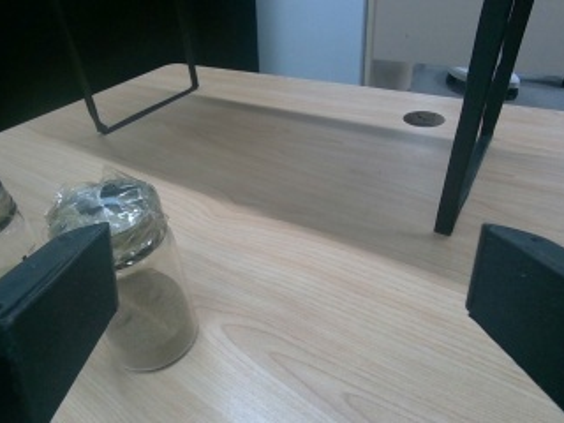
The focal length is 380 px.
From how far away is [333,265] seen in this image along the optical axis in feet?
0.890

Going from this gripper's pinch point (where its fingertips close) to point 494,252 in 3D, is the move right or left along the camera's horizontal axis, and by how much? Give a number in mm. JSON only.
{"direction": "right", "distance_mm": 46}

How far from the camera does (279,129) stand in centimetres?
46.1

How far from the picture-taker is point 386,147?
1.324ft

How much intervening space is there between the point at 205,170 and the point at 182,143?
7.6cm

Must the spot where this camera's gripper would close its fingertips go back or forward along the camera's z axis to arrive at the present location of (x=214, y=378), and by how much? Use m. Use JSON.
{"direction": "forward", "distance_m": 0.090}

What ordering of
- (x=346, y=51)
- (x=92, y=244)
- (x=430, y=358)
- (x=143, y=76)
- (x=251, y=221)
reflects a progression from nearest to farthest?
1. (x=92, y=244)
2. (x=430, y=358)
3. (x=251, y=221)
4. (x=143, y=76)
5. (x=346, y=51)

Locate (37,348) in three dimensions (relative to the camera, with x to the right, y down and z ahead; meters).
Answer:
(-0.040, 0.022, 0.060)

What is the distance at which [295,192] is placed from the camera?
34.7 centimetres

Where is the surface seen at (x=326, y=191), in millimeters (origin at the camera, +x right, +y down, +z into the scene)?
(39, -18, 346)

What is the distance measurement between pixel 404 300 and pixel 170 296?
14.1cm

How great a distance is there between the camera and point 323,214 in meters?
0.319

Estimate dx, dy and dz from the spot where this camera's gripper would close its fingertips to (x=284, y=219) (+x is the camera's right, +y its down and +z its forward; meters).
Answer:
(0.000, 0.000, 0.202)

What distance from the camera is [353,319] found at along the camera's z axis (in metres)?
0.230

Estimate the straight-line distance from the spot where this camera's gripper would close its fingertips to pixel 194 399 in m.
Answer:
0.130

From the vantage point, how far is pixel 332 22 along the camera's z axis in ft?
5.685

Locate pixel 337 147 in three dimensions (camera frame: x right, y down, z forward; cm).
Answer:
(5.9, -6.9, 41.5)

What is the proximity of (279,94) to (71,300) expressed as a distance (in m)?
0.521

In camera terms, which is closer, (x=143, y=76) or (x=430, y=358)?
(x=430, y=358)

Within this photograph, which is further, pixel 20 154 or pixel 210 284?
pixel 20 154

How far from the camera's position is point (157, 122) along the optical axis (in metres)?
0.509

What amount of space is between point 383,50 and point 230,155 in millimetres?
1552

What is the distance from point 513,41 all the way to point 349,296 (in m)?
0.222

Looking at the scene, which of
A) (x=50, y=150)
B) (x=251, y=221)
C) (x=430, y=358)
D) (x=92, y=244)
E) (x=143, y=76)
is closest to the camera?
(x=92, y=244)

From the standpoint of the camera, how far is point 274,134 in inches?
17.71

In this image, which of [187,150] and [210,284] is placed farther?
[187,150]

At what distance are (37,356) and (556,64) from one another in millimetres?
1751
